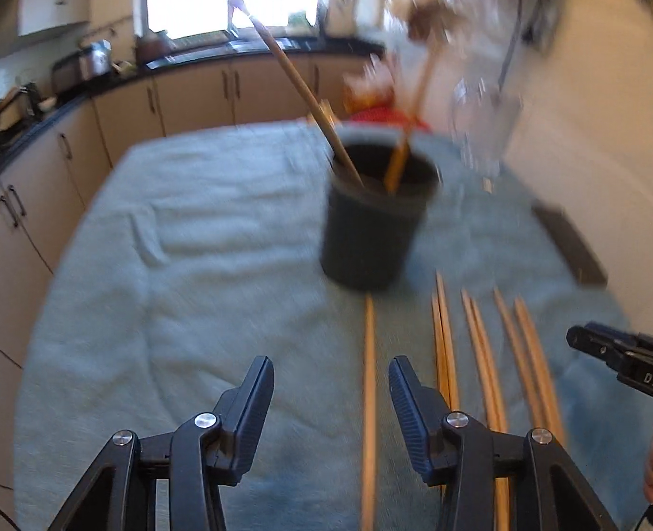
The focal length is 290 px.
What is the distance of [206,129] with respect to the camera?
4.129ft

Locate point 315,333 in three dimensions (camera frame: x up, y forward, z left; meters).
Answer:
(-0.050, 0.212, 0.008)

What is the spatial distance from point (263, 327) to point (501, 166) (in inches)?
20.98

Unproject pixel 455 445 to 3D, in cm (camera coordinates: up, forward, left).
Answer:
(-4.9, 6.4, -3.5)

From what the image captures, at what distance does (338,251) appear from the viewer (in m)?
0.221

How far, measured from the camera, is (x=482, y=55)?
56.8 centimetres

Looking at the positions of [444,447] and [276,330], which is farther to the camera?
[276,330]

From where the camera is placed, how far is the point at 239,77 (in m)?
1.109

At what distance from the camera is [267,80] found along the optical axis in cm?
115.1

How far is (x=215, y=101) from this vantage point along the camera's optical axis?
1.164 metres

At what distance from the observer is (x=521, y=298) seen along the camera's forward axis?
0.253 meters

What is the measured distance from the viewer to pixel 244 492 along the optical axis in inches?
5.12

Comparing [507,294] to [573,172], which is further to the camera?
[573,172]

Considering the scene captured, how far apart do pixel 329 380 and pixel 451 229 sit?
0.225 metres

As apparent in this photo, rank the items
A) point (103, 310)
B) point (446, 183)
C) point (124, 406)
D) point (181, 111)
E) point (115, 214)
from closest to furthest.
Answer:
point (124, 406) < point (103, 310) < point (115, 214) < point (446, 183) < point (181, 111)

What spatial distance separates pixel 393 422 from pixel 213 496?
14.9cm

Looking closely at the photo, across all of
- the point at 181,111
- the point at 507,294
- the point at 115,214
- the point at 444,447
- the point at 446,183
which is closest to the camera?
the point at 444,447

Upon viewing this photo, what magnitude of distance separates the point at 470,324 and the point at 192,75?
1.431 metres

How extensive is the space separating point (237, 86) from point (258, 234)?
122.7 centimetres

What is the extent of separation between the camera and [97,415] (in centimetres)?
14.3

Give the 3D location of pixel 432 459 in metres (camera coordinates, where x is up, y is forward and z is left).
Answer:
(-0.050, 0.061, -0.028)

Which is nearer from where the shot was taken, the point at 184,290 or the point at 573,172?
the point at 184,290

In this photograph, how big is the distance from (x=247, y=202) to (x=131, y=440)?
0.285 meters
